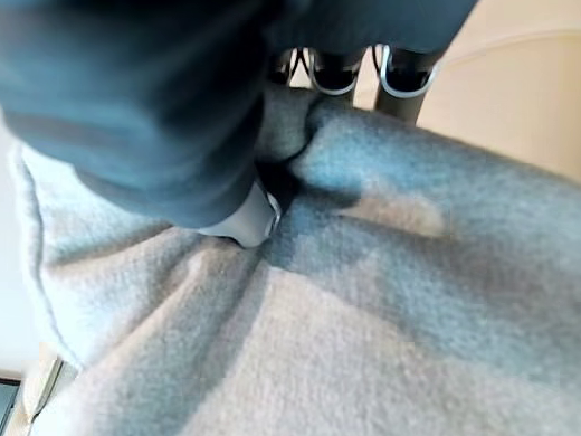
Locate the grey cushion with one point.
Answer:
[362, 373]

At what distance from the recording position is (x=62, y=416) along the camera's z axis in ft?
0.25

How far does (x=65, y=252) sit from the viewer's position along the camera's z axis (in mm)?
85

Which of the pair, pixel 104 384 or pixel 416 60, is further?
pixel 416 60

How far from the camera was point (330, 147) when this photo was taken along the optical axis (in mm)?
101

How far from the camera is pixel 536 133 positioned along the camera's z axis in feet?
1.42

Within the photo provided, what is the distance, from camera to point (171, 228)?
0.09 metres

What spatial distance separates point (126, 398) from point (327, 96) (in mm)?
93

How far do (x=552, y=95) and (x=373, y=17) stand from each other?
465 millimetres

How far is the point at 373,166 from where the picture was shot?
0.330 ft

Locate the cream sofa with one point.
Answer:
[541,94]

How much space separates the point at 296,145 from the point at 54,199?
0.07 m

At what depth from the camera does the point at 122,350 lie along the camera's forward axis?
3.15 inches

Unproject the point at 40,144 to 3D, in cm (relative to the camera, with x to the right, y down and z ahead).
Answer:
(-4.3, -1.3, 5.8)

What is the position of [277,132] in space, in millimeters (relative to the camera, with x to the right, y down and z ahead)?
(-4, -24, 99)

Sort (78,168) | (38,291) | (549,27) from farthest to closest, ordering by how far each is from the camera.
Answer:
(549,27), (38,291), (78,168)

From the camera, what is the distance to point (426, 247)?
0.10 m

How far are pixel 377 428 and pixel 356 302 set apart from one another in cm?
2.9

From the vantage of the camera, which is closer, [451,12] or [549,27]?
[451,12]
